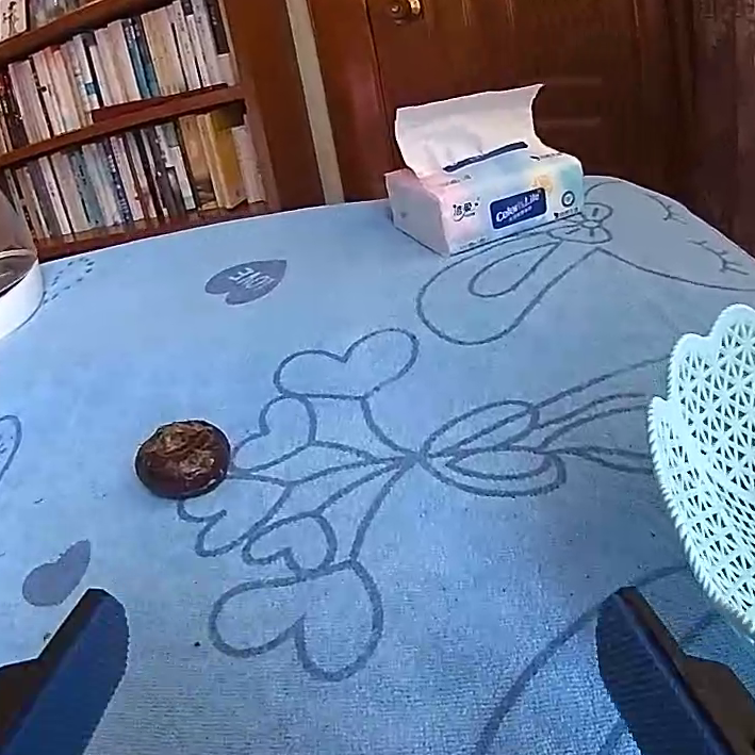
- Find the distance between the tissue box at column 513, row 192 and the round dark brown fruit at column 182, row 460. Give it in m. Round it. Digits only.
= 0.31
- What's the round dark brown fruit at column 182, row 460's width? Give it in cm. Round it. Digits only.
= 4
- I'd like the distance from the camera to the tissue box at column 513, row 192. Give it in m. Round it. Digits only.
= 0.44
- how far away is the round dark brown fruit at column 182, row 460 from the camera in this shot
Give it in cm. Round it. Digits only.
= 28
